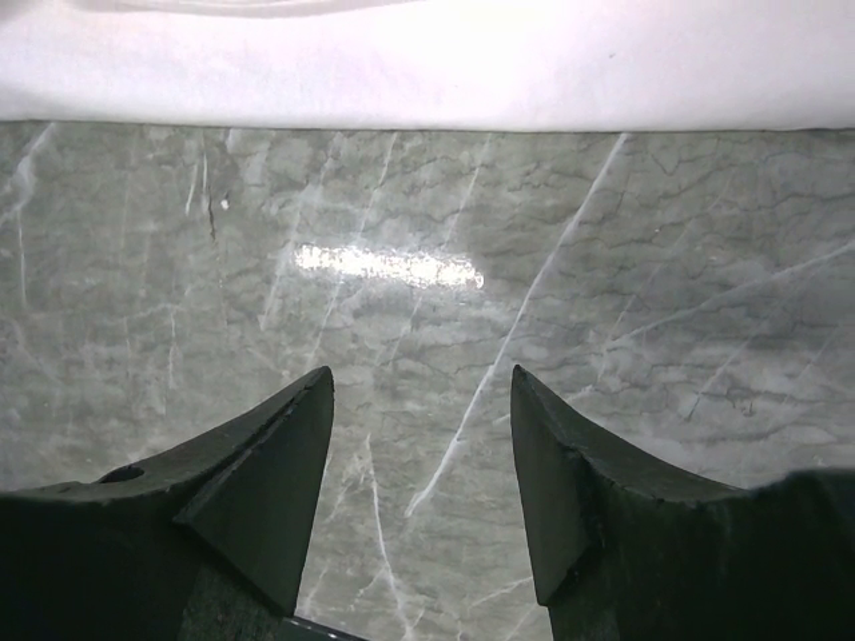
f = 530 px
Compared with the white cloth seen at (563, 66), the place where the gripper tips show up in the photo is lower.
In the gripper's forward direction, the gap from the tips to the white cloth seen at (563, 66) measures 9.4 cm.
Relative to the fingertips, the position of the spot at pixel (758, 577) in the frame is lower.
